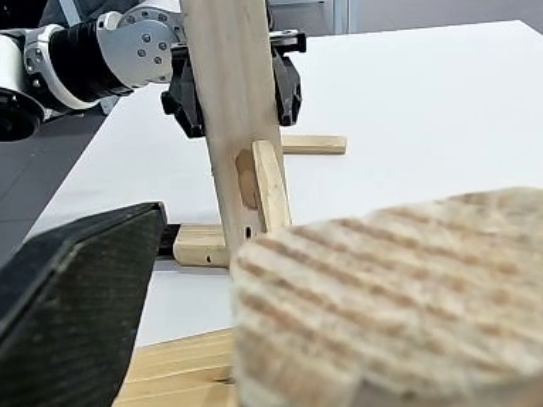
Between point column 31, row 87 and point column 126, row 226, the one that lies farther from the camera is point column 31, row 87.
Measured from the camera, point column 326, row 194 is 43.2 centimetres away.
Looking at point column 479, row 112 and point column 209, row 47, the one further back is point column 479, row 112.
